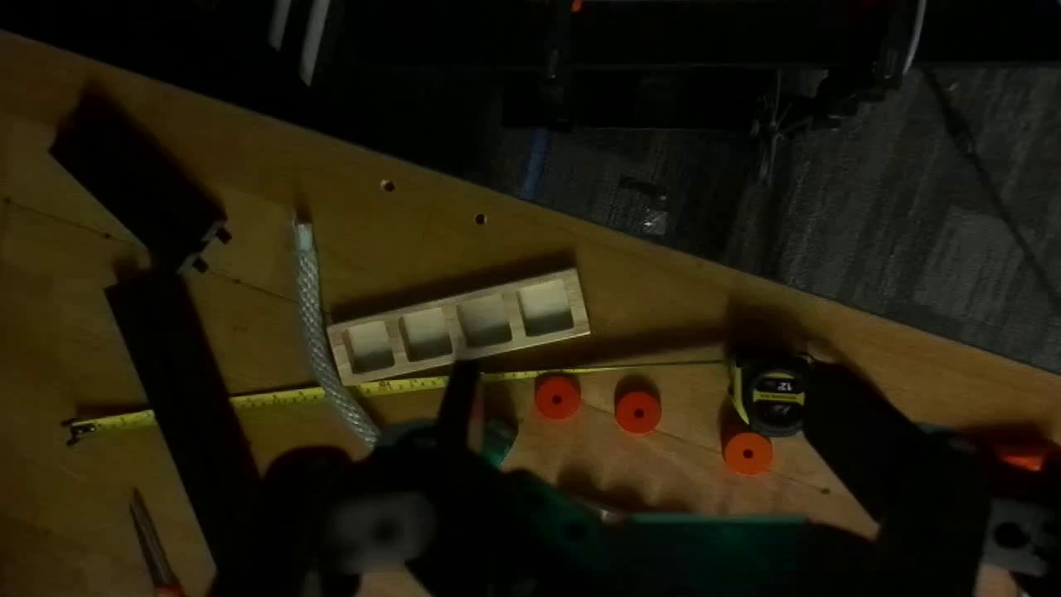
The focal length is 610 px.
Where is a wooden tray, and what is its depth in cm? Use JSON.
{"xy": [578, 303], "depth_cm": 48.4}
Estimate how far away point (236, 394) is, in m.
0.565
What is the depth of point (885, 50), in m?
0.404
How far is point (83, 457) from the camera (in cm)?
60.0
